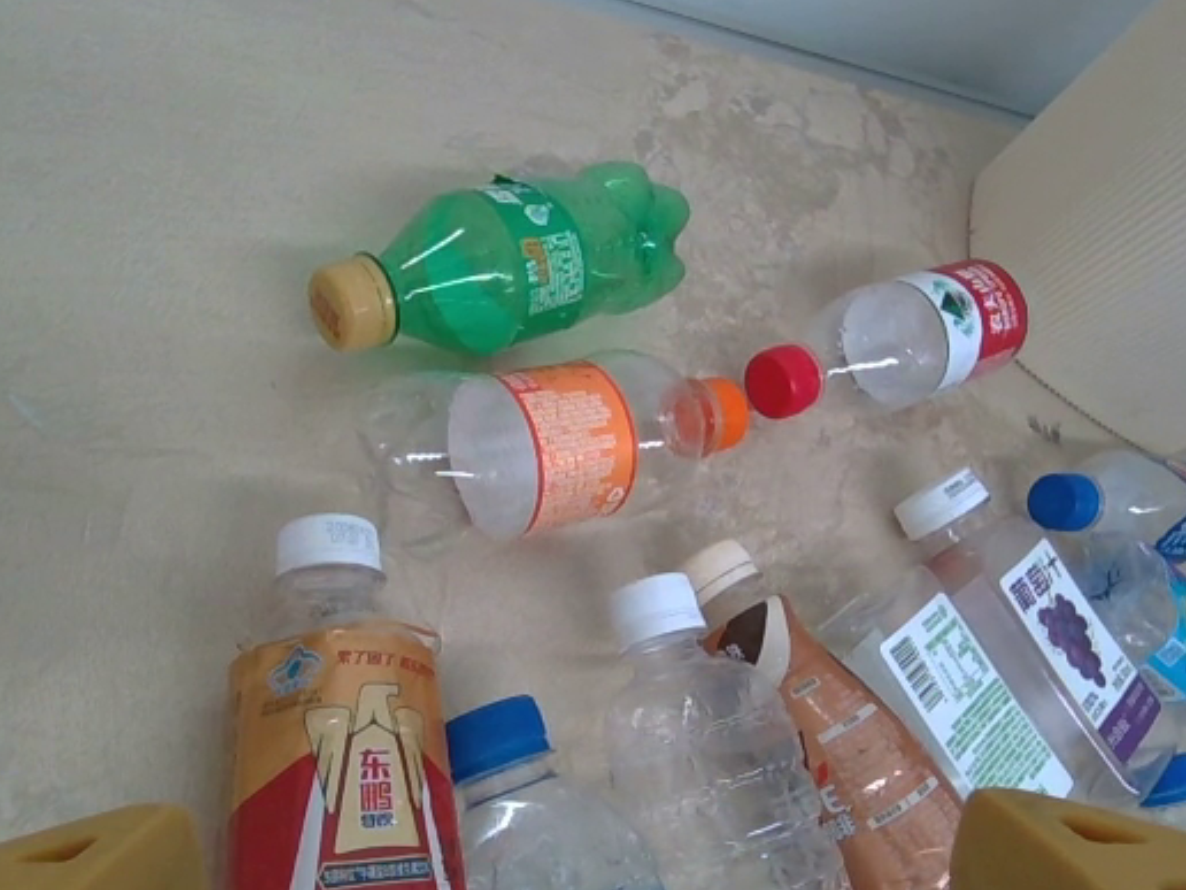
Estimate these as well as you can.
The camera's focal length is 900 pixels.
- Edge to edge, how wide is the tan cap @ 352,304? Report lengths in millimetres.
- about 27 mm
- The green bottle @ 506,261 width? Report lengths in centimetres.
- about 6 cm
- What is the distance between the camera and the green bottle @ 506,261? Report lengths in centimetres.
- about 31 cm
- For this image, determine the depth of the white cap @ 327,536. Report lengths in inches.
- about 10 in
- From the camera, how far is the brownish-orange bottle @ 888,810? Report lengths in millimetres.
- about 296 mm
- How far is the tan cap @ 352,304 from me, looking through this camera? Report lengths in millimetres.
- about 296 mm
